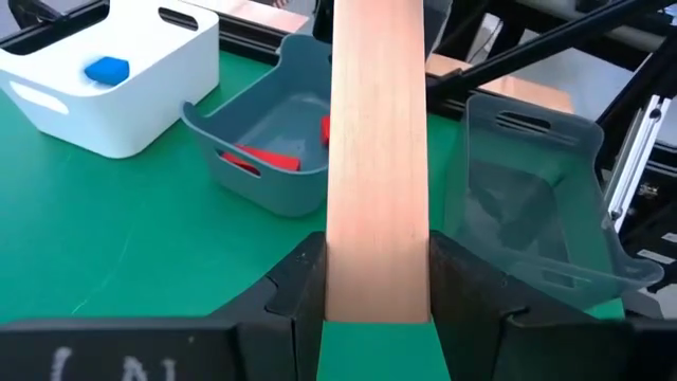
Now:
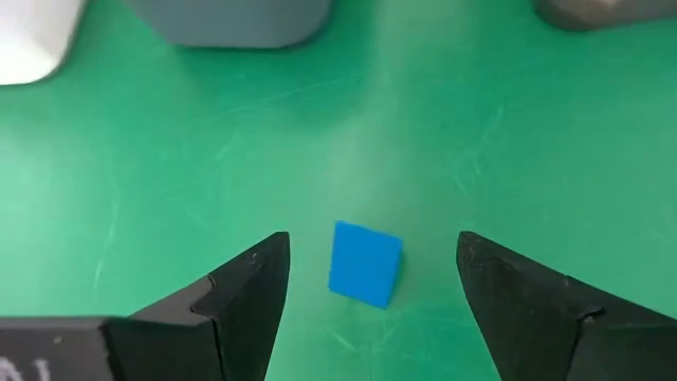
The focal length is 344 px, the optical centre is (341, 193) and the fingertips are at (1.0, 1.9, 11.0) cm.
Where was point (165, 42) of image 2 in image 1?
[210, 176]
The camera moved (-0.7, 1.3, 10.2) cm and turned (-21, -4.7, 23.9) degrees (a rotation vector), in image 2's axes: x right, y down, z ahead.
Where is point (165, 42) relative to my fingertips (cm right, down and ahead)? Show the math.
In image 1: (210, 176)
Lens distortion: small
With the camera's turn undone = (210, 176) rotated by (21, 4.7, -23.9) degrees = (212, 101)
Parallax in y = 101 - 42 = 59 px
Pixels from centre = 101 - 193 = -92 px
Depth = (focal length * move down - pixels from centre * move ahead) / parallax = (344 * 1.3 - (-92) * 10.2) / 59 = (447.2 - (-938.4)) / 59 = 1385.6 / 59 = 23.5 cm
Right of the camera ≈ -12.2 cm
Down from the camera ≈ -10.4 cm
Offset = (right, down, depth) - fingertips = (-12.2, -10.4, 23.5) - (1.0, 1.9, 11.0) = (-13.2, -12.3, 12.5) cm
Would closing now pinch that exact spot? no
